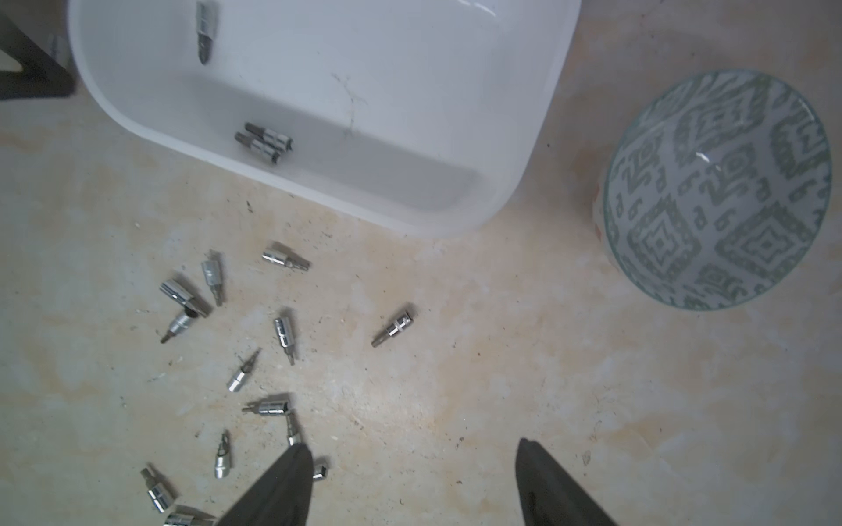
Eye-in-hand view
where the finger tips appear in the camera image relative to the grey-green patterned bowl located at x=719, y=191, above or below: below
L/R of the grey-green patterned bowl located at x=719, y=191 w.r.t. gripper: right
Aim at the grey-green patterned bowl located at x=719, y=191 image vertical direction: up
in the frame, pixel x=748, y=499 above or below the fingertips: below
